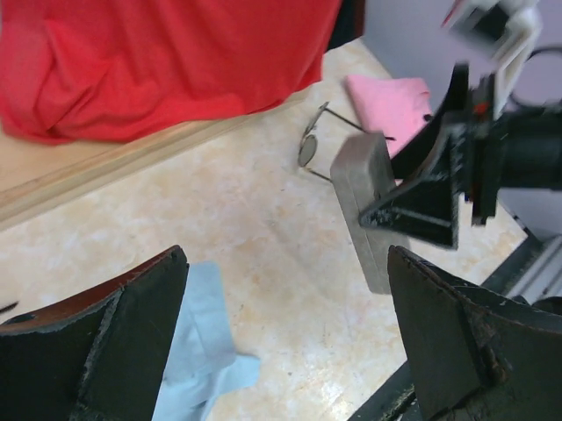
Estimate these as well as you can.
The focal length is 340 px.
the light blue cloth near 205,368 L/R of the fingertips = Left.
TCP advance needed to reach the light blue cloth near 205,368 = 1.2 inches.
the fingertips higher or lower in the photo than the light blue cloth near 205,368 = Higher.
